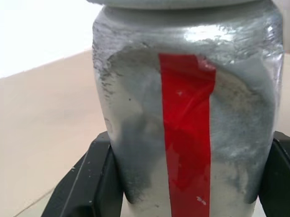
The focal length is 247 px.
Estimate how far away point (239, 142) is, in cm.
6.3
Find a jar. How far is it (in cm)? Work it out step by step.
Pixel: (189, 156)
Edges: (104, 118), (275, 118)
Size in the image = 275 - 104 = 171 px
Real size ~ 4.6 cm
Depth = focal length * real size / size in the image = 247 * 4.6 / 171 = 6.6 cm
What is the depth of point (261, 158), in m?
0.071
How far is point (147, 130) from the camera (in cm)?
6.2
